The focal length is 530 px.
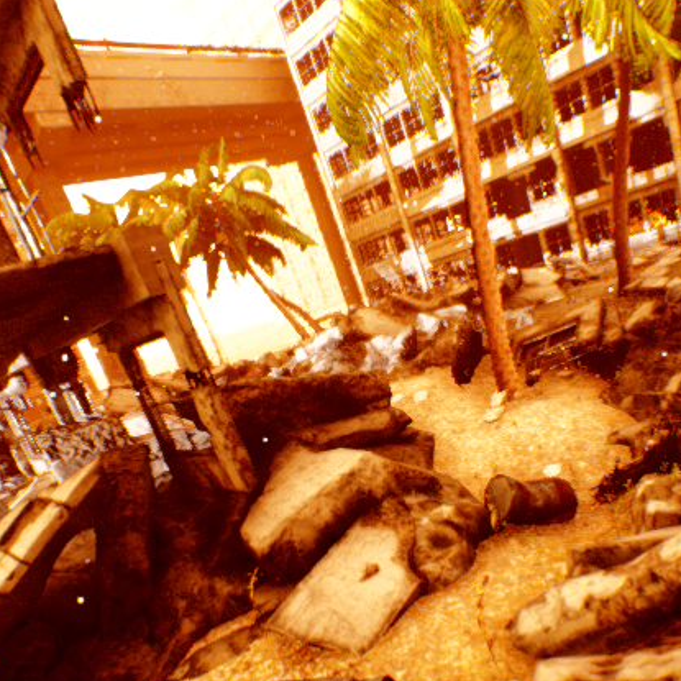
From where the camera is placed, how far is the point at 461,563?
484 cm

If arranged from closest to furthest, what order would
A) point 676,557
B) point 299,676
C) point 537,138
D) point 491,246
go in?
1. point 676,557
2. point 299,676
3. point 491,246
4. point 537,138

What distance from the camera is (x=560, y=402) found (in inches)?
354

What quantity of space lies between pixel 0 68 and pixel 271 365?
531 inches

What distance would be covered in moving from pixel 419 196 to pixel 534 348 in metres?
24.2

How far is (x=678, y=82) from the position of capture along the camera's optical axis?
23.4 meters

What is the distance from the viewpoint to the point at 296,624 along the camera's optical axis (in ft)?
13.9

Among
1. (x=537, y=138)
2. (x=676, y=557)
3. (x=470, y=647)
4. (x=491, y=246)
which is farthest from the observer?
(x=537, y=138)

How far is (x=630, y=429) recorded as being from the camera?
24.3 ft

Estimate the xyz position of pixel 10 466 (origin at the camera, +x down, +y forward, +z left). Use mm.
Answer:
(3275, 13204, 8363)

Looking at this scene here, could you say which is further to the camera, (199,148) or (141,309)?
(199,148)

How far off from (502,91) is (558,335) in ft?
71.9

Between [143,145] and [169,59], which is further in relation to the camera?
[143,145]

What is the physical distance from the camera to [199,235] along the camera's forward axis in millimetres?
29741

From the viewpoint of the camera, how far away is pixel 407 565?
472cm

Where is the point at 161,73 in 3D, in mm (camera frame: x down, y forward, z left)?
(-15376, 33689, 10474)

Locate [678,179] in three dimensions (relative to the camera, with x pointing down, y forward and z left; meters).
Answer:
(-6.95, 24.19, -15.05)

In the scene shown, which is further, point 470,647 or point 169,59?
point 169,59

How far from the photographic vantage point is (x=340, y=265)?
51.4 meters

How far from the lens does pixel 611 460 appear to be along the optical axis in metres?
6.98

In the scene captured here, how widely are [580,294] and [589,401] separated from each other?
414 inches

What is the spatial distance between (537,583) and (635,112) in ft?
86.5

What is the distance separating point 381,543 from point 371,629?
1.08 m
